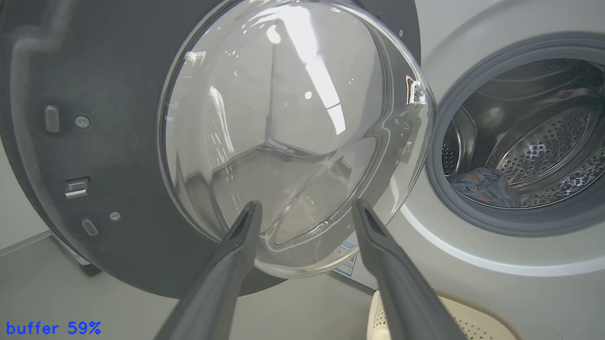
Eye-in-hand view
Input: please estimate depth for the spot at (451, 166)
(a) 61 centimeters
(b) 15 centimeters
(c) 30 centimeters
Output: a
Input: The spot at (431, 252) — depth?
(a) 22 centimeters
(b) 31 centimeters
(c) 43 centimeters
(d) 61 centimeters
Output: c
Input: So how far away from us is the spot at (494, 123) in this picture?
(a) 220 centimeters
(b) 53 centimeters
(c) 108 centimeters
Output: b
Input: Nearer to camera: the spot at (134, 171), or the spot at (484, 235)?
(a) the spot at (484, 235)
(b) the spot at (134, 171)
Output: b
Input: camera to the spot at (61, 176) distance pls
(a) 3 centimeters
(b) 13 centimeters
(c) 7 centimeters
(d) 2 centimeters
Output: b
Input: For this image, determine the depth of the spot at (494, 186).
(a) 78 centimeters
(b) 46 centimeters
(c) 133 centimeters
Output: b
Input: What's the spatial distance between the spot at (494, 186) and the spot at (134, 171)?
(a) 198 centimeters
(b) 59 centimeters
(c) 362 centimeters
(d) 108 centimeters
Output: b
